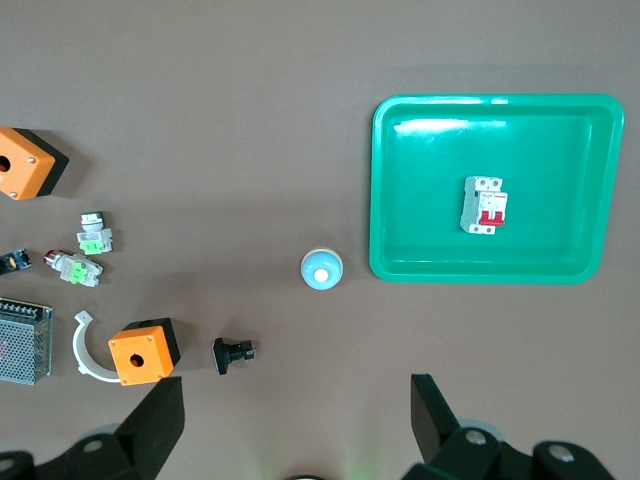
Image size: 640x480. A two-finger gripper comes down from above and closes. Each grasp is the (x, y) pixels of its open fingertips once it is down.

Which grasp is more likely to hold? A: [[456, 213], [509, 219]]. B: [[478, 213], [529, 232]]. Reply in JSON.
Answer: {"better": "A", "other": "finger_hits_object"}

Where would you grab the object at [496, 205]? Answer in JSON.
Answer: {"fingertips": [[456, 200], [512, 213]]}

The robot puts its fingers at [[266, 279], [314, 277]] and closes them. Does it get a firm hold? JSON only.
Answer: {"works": false, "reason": "finger_hits_object"}

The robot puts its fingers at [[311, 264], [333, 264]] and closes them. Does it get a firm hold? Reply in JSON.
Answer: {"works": false, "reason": "too_narrow"}

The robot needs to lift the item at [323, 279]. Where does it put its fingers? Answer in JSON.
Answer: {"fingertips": [[296, 261], [348, 270]]}

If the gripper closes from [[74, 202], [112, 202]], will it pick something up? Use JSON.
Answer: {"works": false, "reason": "misses"}

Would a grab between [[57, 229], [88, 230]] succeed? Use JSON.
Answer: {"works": false, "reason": "finger_hits_object"}

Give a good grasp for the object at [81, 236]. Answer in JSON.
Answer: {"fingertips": [[75, 228], [122, 237]]}

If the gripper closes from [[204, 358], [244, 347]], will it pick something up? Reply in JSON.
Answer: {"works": false, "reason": "slips"}

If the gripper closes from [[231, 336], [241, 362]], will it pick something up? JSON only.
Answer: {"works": true}

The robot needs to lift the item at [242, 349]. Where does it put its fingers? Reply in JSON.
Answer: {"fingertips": [[210, 337], [258, 360]]}

